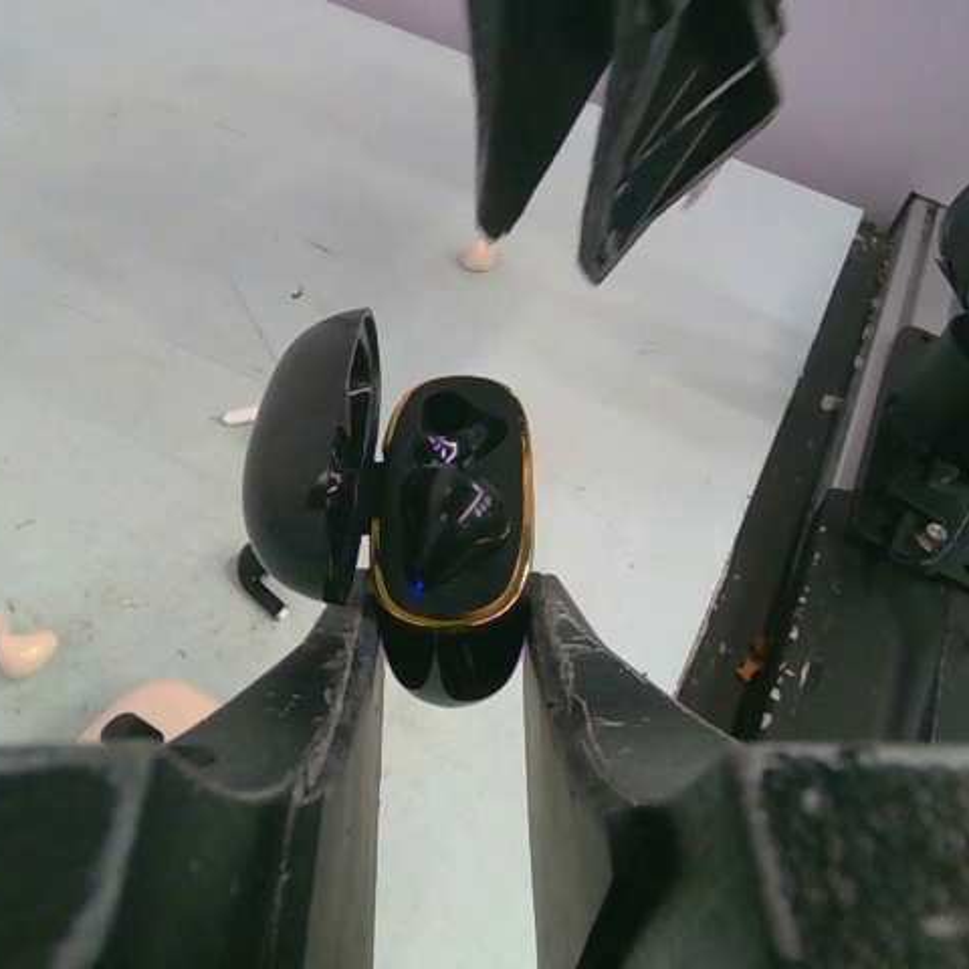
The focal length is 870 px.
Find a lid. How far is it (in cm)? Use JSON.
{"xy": [309, 489], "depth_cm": 10.9}
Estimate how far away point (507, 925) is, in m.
0.260
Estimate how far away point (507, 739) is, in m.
0.302
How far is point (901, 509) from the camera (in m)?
0.402
